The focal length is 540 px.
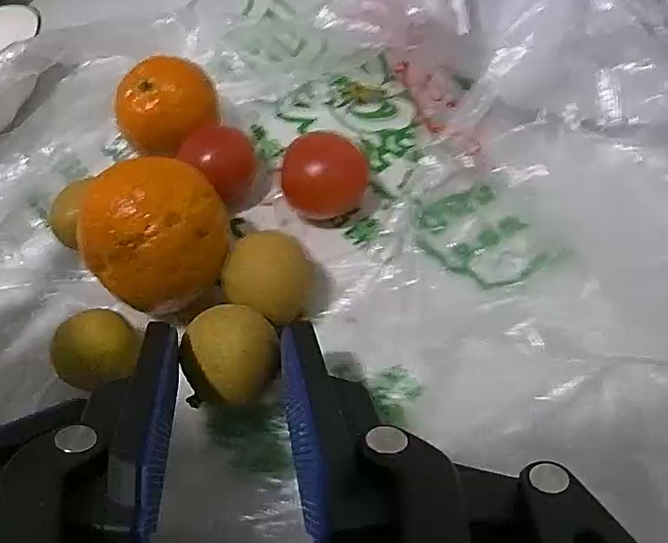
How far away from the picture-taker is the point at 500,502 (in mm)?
77

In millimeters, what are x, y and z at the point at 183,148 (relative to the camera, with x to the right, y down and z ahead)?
(-49, -40, 170)

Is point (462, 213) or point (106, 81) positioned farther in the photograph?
point (106, 81)

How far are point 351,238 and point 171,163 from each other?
0.059m

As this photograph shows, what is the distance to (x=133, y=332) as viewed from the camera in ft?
0.462

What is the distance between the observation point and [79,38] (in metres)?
0.184

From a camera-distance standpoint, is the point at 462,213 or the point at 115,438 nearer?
the point at 115,438

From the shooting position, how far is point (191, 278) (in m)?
0.135

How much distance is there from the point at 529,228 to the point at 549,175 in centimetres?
1.8

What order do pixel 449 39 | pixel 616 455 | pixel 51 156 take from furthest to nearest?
pixel 51 156 → pixel 449 39 → pixel 616 455

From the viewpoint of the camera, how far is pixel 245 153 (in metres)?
0.169

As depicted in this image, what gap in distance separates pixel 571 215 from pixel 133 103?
150mm

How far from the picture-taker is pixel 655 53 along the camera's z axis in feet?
0.425

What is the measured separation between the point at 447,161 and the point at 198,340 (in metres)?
0.095

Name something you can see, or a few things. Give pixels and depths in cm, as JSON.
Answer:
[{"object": "small yellow-brown fruit", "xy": [229, 354], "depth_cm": 11.8}]

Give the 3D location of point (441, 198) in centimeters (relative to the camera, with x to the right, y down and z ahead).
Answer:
(3.4, -2.2, 16.7)

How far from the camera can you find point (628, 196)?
0.141m

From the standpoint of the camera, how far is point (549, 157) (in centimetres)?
15.7
